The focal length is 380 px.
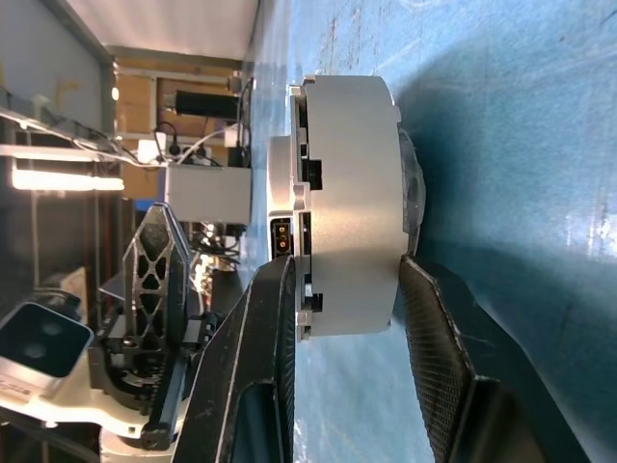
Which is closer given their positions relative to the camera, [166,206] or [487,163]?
[487,163]

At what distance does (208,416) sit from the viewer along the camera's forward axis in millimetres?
56

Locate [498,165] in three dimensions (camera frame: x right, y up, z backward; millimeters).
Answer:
(49, 17, -95)

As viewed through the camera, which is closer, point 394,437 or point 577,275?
point 577,275

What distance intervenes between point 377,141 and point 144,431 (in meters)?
0.143

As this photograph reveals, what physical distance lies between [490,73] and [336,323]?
0.079 metres

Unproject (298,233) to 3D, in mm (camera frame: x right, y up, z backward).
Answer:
(-1, 0, -98)

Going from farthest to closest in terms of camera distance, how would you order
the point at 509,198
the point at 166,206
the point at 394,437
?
the point at 166,206, the point at 394,437, the point at 509,198

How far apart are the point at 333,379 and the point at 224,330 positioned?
15.8 cm

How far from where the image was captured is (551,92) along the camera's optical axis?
8.0 cm

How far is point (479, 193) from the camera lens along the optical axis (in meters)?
0.101

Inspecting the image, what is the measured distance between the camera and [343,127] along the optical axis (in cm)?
9.8

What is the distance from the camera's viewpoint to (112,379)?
0.604 ft

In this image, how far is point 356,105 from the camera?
0.334 feet

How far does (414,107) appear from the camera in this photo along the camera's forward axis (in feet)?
0.448

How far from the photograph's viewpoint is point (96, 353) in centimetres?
18.0

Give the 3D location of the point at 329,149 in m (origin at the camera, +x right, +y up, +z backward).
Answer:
(0.006, 0.021, -0.096)

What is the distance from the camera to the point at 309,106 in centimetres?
10.2

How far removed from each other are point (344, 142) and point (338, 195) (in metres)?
0.014

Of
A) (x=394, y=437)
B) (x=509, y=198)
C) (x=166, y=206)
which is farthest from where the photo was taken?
(x=166, y=206)

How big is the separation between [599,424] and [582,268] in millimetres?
28

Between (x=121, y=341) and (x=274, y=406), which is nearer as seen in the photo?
(x=274, y=406)

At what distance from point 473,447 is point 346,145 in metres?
0.069
